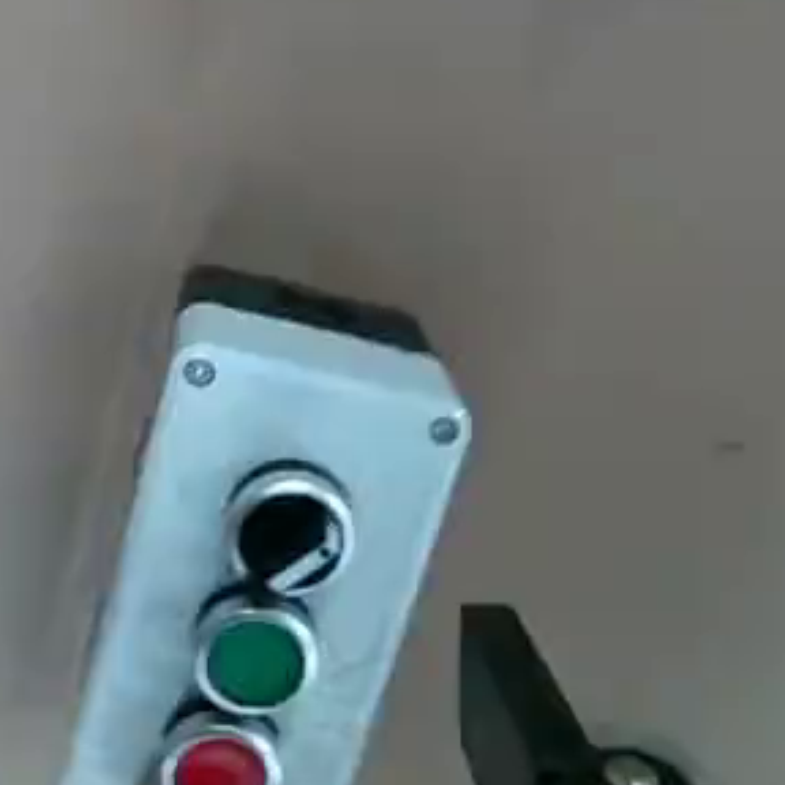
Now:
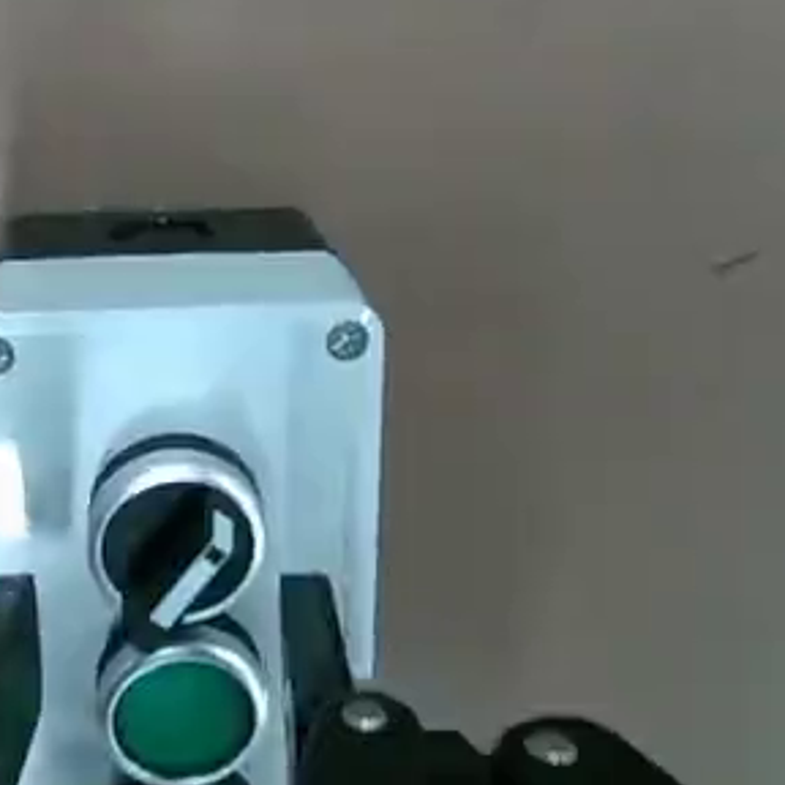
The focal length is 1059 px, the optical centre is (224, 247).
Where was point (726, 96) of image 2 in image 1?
[756, 319]
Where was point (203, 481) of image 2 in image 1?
[321, 499]
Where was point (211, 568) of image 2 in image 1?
[320, 561]
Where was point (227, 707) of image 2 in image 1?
[285, 663]
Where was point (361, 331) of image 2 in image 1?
[455, 425]
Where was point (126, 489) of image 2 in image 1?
[267, 489]
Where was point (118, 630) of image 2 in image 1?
[227, 587]
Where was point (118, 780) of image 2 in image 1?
[190, 696]
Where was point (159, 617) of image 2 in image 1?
[274, 585]
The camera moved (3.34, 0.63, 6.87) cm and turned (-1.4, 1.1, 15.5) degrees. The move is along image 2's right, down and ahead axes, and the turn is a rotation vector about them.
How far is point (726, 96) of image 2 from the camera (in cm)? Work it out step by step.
In image 1: (756, 319)
Lens distortion: small
Without the rotation = (756, 319) rotated by (1.4, -1.1, -15.5) degrees = (728, 152)
Disparity in y = 152 - 96 = 56 px
Pixels from centre = 152 - 247 = -95 px
Depth = (focal length × move down - pixels from centre × move ahead) / disparity = (1059 × 0.63 - (-95) × 6.87) / 56 = (667.17 - (-652.65)) / 56 = 1319.82 / 56 = 23.6 cm
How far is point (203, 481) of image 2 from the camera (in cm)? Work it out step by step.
In image 1: (321, 499)
Lens distortion: small
Without the rotation = (321, 499) rotated by (1.4, -1.1, -15.5) degrees = (360, 440)
Disparity in x = 360 - 203 = 157 px
Pixels from centre = 360 - 224 = 136 px
Depth = (focal length × move right - pixels from centre × move ahead) / disparity = (1059 × 3.34 - 136 × 6.87) / 157 = (3537.06 - 934.32) / 157 = 2602.74 / 157 = 16.6 cm
